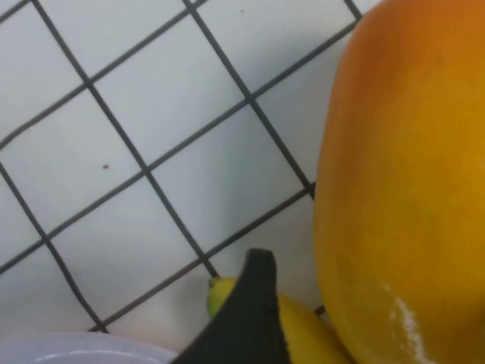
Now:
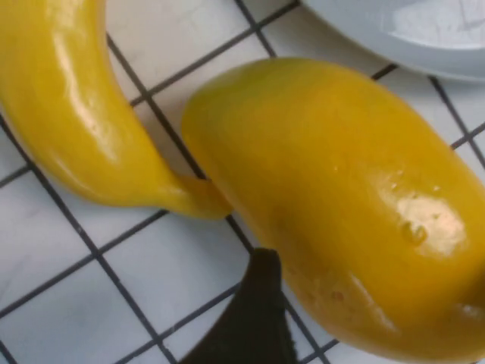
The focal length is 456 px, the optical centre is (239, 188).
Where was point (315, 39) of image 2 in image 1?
out of view
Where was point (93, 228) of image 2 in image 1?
out of view
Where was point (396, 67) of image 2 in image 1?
out of view
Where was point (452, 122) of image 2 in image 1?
out of view
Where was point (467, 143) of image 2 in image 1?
out of view
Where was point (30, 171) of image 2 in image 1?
out of view
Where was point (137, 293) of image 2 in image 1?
out of view
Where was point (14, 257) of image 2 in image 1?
out of view
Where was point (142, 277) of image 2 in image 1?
out of view
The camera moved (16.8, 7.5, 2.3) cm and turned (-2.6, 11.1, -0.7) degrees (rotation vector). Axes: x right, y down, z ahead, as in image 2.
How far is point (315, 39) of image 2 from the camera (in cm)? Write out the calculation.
In image 1: out of view, so can't triangulate
Depth: about 20.5 cm
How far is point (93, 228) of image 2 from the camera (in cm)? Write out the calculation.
In image 1: out of view, so can't triangulate
Depth: about 20.4 cm
